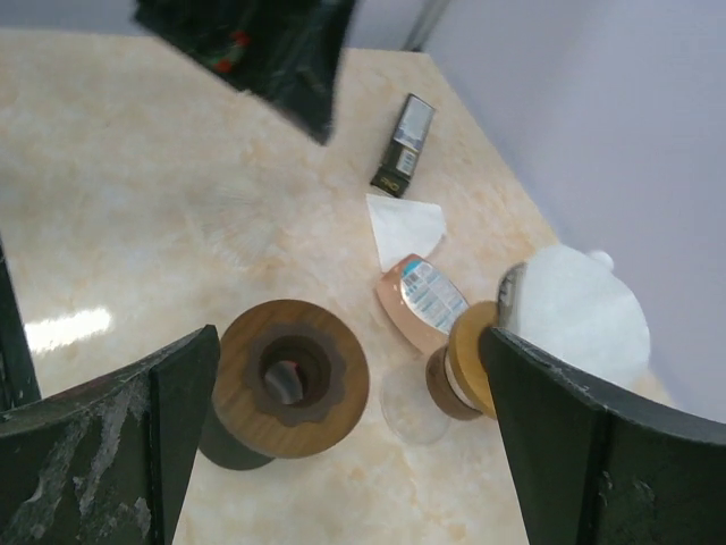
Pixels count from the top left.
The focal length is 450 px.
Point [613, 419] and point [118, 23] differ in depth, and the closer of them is point [613, 419].
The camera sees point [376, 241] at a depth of 55.4 cm.
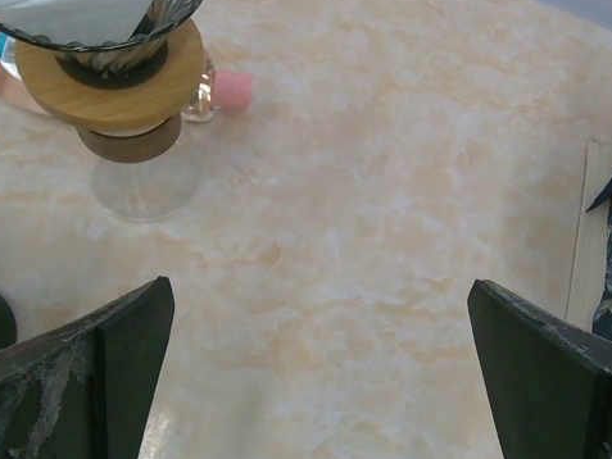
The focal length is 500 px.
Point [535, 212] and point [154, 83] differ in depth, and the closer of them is point [154, 83].
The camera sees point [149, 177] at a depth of 41.7 cm.
